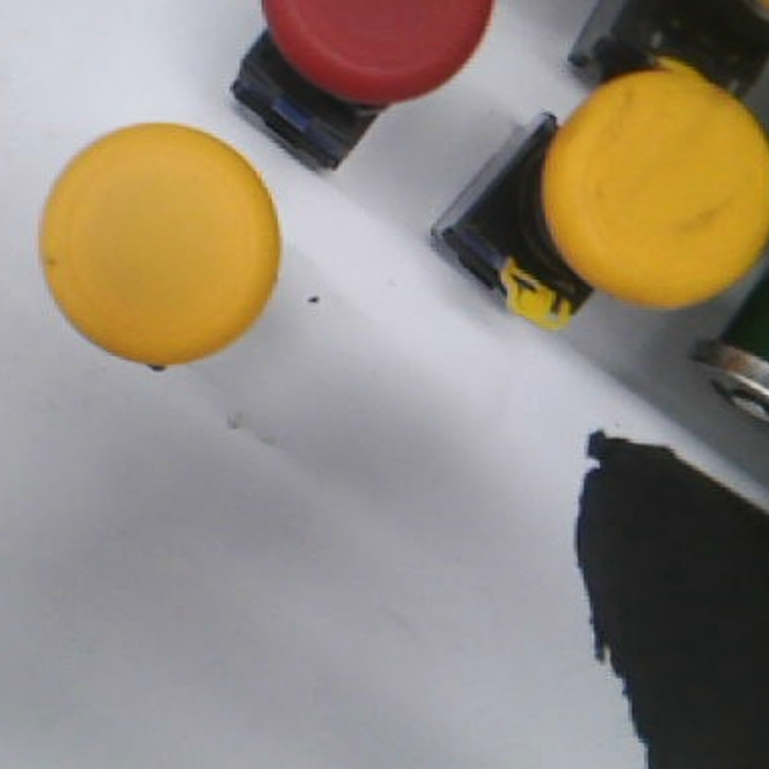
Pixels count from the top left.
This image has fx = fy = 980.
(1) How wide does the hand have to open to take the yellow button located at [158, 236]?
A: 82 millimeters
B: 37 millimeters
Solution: B
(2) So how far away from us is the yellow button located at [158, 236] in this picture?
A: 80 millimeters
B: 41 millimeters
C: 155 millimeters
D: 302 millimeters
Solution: C
